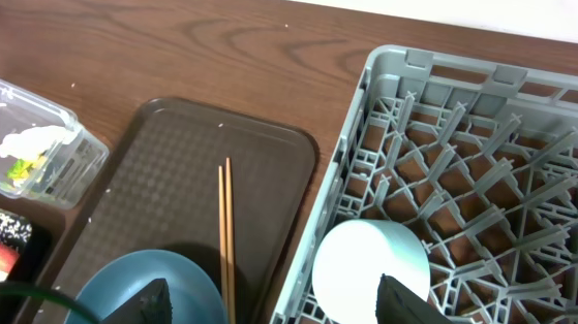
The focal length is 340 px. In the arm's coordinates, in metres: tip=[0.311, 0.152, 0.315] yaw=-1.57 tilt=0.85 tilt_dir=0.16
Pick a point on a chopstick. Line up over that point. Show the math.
Chopstick: pixel (229, 270)
Where the gripper would land: (327, 322)
Offset right in the image ≈ -0.121 m
Offset up in the image ≈ 0.060 m
Image right, in the arm's axes = (cos(yaw), sin(yaw)) = (cos(-1.57), sin(-1.57)) = (0.001, -1.000)
Image up, in the arm's axes = (-sin(yaw), cos(yaw)) = (1.000, 0.001)
Move = offset right × image right + offset up × image up = -0.121 × (0.001, -1.000) + 0.060 × (1.000, 0.001) = (0.060, 0.121) m
Goal = tip + move = (0.311, 0.152) + (0.060, 0.121) = (0.371, 0.273) m
Distance to move = √(0.060² + 0.121²) = 0.135 m
Lined up before the move (within 0.02 m)? 0.135 ≥ 0.02, so no
